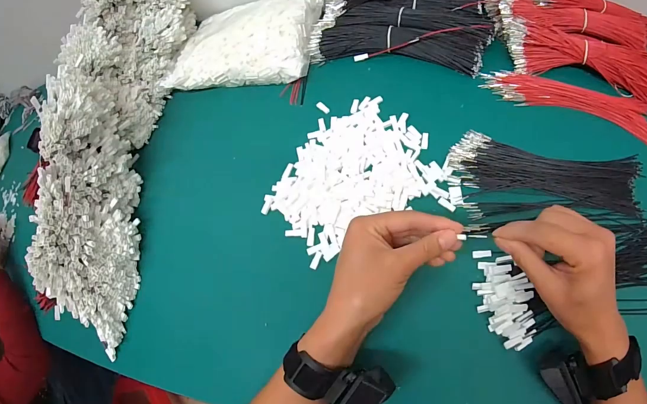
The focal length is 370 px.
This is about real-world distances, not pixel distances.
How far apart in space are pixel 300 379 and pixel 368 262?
4.42 inches

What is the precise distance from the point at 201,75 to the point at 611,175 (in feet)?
1.833

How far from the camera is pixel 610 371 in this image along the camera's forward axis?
201mm

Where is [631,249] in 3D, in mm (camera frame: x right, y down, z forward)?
(334, 41, 294)

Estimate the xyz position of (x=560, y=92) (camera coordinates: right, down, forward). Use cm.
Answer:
(28.6, -15.1, 37.6)

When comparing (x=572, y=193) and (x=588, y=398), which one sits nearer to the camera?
(x=588, y=398)

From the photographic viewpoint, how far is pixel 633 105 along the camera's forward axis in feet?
1.145

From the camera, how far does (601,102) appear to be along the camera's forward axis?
358mm

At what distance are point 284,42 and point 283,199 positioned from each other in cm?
21.6

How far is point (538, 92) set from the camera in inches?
15.04

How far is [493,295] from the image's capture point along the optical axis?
31.0cm

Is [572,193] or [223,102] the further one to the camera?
[223,102]

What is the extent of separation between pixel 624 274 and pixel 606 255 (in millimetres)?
159

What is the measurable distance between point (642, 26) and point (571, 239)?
42.5 centimetres

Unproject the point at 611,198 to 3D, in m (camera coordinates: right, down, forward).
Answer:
(0.318, -0.016, 0.318)

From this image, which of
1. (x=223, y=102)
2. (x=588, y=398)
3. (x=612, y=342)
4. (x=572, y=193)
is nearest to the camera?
(x=612, y=342)

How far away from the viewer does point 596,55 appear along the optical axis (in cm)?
34.6

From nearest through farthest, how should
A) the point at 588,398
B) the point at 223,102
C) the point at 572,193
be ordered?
1. the point at 588,398
2. the point at 572,193
3. the point at 223,102

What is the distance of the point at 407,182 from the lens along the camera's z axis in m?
0.383

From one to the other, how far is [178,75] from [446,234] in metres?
0.446

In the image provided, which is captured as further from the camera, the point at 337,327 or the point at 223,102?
the point at 223,102

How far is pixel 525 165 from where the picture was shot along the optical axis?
35.2cm

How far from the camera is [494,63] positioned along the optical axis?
416mm
